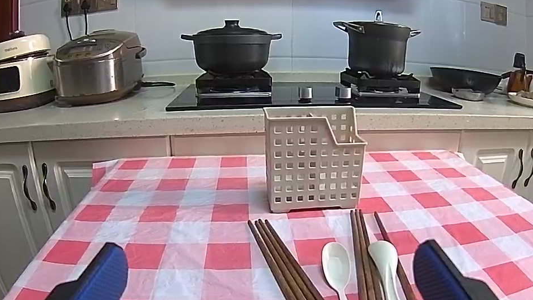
Suppose someone rolled the rice cooker at (20, 61) directly at the white spoon at (336, 261). Would it head toward the left or right of the photo?
Right.
Rotating the picture 90 degrees counterclockwise, which would sit farther right, the white spoon at (336, 261) or the rice cooker at (20, 61)?
The white spoon.
Scanning sideways across the image, starting from which edge, right or left, would the rice cooker at (20, 61) turn up later?
Right.
Would the lens need a longer focus distance for the white spoon at (336, 261) than for the rice cooker at (20, 61)?
No.
If a horizontal line sweeps down the photo from its top edge, which would it touch first, the white spoon at (336, 261) or the rice cooker at (20, 61)?
The rice cooker.
